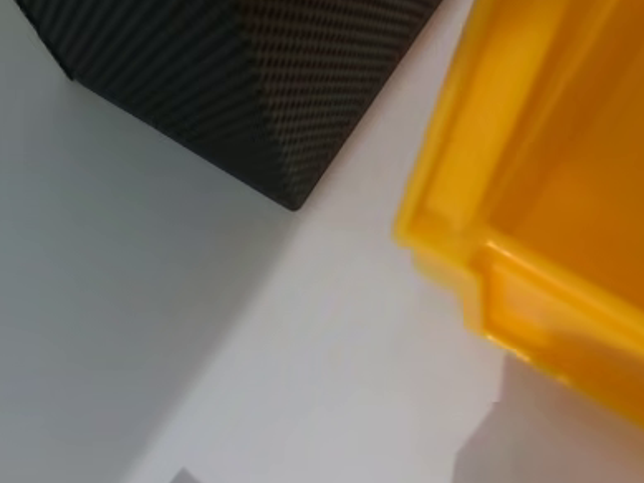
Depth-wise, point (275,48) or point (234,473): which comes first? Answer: point (275,48)
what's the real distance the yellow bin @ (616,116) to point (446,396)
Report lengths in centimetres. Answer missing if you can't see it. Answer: 7.5
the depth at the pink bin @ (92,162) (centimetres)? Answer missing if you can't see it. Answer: missing
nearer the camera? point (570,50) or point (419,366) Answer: point (570,50)
